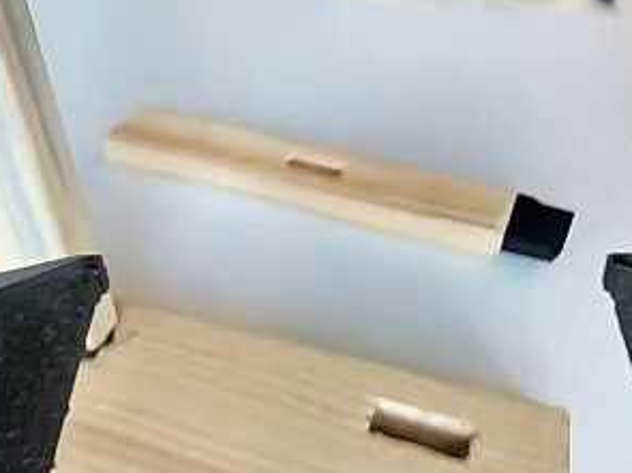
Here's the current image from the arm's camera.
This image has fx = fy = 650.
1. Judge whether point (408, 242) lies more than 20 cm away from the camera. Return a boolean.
true
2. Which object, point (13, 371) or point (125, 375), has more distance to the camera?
point (125, 375)
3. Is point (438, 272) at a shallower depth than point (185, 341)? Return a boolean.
false
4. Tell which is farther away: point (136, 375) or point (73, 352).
point (136, 375)
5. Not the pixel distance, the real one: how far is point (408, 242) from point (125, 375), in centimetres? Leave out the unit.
15.6
